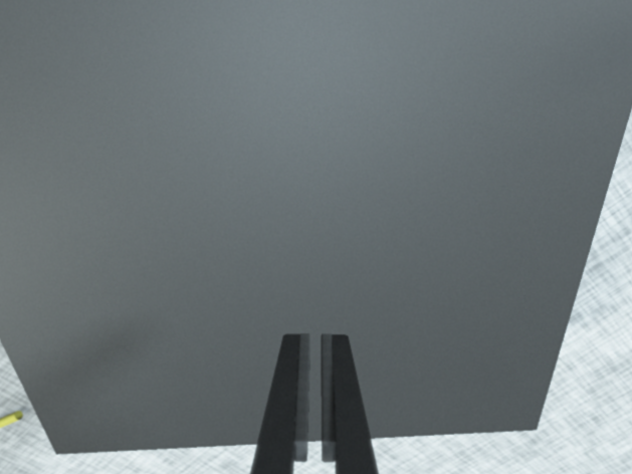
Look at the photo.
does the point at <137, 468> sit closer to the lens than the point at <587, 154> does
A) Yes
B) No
B
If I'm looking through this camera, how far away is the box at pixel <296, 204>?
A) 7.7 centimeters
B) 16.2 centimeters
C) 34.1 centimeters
B
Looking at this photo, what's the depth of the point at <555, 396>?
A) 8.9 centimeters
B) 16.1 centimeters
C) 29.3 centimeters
C
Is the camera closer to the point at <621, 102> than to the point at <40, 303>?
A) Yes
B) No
A
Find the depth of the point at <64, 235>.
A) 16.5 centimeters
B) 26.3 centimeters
A
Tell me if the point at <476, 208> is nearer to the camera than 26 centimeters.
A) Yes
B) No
A
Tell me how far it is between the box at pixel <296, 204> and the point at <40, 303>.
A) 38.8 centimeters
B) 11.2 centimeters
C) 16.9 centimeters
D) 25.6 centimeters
B
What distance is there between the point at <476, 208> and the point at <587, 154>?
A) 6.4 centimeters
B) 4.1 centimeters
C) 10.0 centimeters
B
